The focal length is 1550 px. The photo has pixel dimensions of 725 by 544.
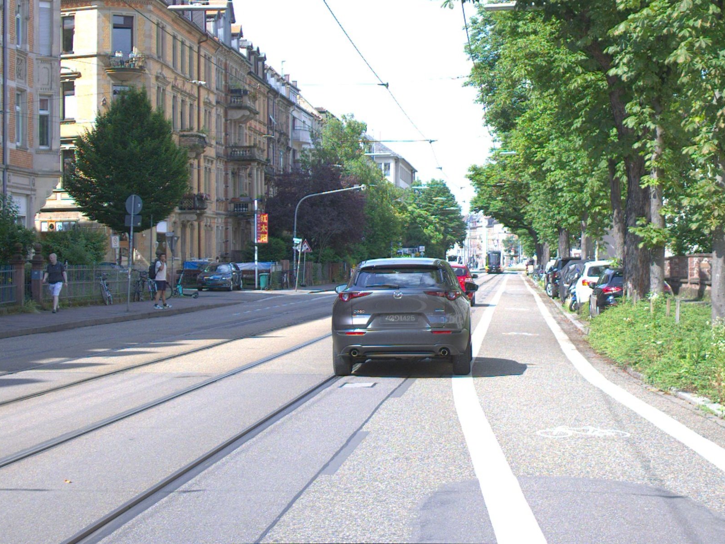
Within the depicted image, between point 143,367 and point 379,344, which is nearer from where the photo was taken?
point 379,344

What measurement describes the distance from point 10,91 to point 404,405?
45.6m

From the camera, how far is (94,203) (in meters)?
68.2

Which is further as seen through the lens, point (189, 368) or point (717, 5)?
point (189, 368)

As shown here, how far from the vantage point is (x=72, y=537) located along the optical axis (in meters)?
8.56

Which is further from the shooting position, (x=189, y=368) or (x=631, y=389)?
(x=189, y=368)

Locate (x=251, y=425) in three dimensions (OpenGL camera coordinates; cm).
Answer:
(-104, -142, -1451)

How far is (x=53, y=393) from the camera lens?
17814 mm

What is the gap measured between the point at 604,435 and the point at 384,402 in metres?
3.59

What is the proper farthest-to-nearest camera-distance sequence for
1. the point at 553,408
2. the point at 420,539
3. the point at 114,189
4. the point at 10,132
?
1. the point at 114,189
2. the point at 10,132
3. the point at 553,408
4. the point at 420,539

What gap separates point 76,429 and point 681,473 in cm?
559

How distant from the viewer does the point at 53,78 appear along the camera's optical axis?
63222 mm

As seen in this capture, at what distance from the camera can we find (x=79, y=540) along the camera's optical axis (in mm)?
8471

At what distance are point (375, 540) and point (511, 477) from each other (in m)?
2.65

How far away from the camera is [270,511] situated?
9.33 m

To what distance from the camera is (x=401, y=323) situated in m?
19.3

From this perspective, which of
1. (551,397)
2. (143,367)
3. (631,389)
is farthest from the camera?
(143,367)

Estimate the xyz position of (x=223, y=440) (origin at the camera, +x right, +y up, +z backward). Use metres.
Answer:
(-1.18, -1.43, -13.21)

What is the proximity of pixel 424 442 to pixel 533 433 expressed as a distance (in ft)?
4.04

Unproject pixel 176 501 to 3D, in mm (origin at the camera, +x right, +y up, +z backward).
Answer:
(-1184, -1450, -9873)

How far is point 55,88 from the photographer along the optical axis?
63.3 metres

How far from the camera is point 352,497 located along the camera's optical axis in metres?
9.97

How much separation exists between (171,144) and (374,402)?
2039 inches
